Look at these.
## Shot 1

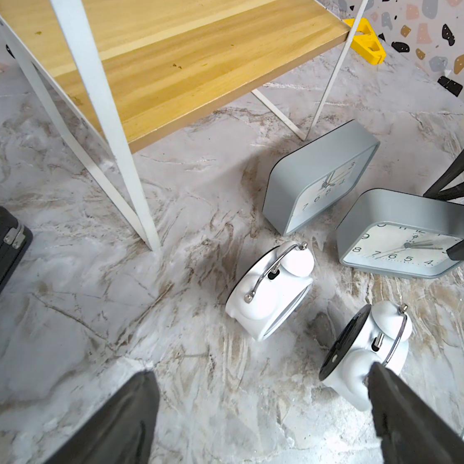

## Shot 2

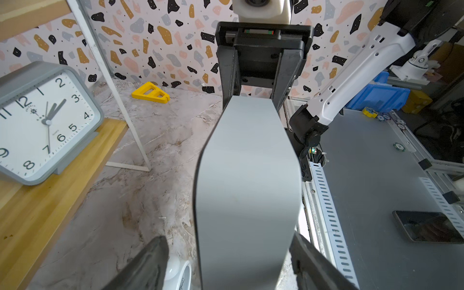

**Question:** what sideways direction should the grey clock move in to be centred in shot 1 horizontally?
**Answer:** left

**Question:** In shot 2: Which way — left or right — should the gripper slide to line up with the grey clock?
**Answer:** left

